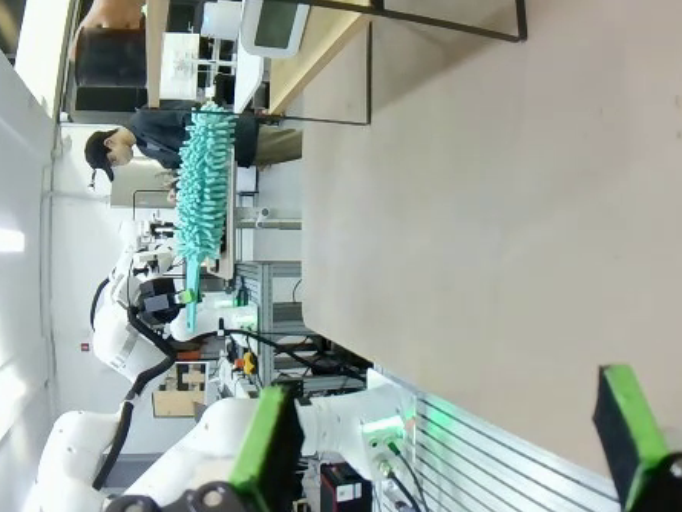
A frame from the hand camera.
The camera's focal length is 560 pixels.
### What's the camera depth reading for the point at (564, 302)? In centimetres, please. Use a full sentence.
The image puts the point at (564, 302) at a depth of 43.8 cm.

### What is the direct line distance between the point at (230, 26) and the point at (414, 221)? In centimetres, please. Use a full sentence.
Measured in 3D, the distance from the point at (230, 26) to the point at (414, 221) is 469.7 cm.

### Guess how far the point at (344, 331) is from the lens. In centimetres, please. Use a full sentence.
In camera coordinates, the point at (344, 331) has a depth of 97.2 cm.

